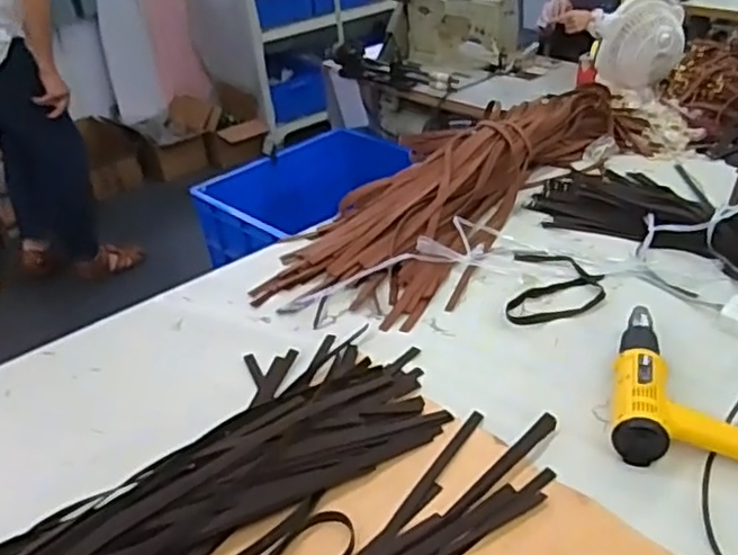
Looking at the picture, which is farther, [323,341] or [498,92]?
[498,92]

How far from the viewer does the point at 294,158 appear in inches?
94.65

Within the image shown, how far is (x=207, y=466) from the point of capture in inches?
34.09

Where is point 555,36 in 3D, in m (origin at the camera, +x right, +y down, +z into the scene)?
(0.620, -0.802, 2.340)

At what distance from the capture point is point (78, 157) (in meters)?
2.477

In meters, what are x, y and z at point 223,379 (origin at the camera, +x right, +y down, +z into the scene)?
(-0.214, 0.151, 1.096)

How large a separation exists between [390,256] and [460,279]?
13.0cm

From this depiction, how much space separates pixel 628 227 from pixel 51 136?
1.938 meters

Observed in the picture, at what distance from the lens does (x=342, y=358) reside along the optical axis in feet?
3.527

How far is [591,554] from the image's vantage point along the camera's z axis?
0.770m

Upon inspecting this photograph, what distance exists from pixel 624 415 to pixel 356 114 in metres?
1.772

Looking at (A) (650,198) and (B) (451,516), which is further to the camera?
(A) (650,198)

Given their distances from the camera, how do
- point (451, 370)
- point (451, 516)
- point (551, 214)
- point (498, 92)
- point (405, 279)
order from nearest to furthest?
1. point (451, 516)
2. point (451, 370)
3. point (405, 279)
4. point (551, 214)
5. point (498, 92)

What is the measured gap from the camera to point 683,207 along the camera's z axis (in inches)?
49.29

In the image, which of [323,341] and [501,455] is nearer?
[501,455]

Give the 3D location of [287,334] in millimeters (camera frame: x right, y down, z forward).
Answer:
(-126, 90, 1152)

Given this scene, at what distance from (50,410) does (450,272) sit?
644 millimetres

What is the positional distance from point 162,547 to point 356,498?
216mm

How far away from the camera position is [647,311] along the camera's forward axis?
103.7 cm

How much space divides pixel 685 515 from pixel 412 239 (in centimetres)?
65.6

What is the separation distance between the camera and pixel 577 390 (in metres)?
0.974

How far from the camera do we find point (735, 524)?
0.765m

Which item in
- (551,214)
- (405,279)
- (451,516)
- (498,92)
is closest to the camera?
(451,516)
